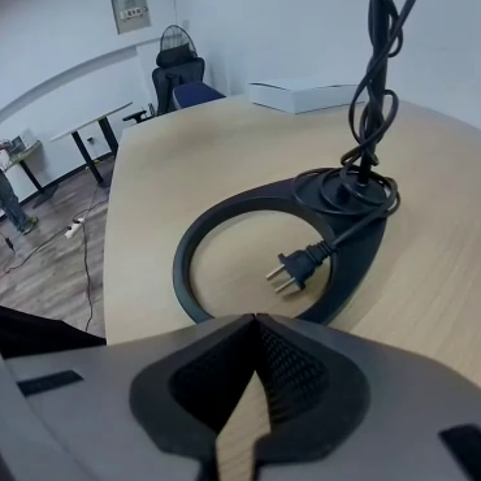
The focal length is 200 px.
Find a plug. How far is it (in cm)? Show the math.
Pixel: (298, 265)
Edges: (285, 255), (311, 276)
Apparent size = √((311 − 285)² + (276 − 255)²) = 33 px
True size ≈ 2.4 cm
Depth = focal length × true size / apparent size = 200 × 2.4 / 33 = 14.5 cm
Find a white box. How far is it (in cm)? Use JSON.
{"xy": [300, 94], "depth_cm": 43.2}
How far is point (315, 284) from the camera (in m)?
0.140
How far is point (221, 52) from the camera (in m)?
1.607
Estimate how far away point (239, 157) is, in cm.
30.1
